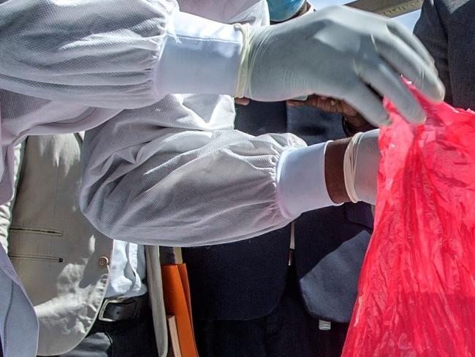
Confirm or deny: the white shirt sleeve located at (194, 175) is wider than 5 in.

Yes.

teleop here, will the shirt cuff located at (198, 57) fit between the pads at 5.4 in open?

Yes.

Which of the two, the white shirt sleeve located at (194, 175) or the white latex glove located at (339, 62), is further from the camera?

The white shirt sleeve.

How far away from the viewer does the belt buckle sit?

52.5 in.

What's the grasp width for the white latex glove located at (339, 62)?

3.2 in.

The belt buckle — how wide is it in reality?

1.6 in.

